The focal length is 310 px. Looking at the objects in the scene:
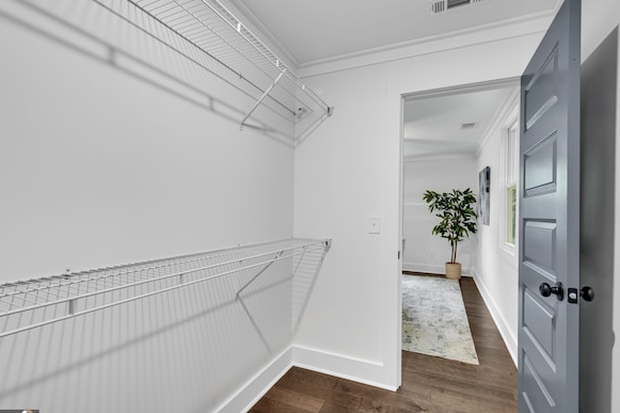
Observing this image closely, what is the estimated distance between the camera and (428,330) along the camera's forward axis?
3.07m

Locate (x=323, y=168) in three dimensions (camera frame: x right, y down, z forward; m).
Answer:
(0.10, -0.29, 2.27)

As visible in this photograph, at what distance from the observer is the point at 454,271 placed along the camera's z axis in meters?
5.36

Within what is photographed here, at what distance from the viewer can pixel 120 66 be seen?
1108 mm

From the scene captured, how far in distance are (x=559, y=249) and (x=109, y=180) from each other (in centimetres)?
168

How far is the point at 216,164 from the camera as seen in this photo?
158 cm

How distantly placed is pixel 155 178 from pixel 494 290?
3.84 meters

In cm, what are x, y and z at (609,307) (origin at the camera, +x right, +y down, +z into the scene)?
(113, 38, 115)

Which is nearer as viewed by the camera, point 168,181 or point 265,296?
point 168,181

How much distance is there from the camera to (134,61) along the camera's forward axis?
116cm

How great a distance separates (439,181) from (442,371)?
4.41m

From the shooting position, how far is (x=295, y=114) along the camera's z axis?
7.69 ft

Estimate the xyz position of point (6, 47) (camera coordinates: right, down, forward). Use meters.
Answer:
(-0.81, -0.42, 0.83)

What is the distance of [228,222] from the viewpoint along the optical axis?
5.48ft

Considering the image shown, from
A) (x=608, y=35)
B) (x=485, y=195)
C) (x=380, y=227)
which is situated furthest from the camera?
(x=485, y=195)

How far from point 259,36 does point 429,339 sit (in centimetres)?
285

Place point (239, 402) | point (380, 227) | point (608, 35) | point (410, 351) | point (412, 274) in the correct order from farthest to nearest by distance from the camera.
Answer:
point (412, 274), point (410, 351), point (380, 227), point (239, 402), point (608, 35)

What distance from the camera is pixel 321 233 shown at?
7.47 feet

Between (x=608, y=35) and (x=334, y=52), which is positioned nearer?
(x=608, y=35)

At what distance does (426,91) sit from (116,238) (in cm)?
190

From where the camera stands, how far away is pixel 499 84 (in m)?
1.86

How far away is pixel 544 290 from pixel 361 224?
110 centimetres

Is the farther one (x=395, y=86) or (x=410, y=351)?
(x=410, y=351)
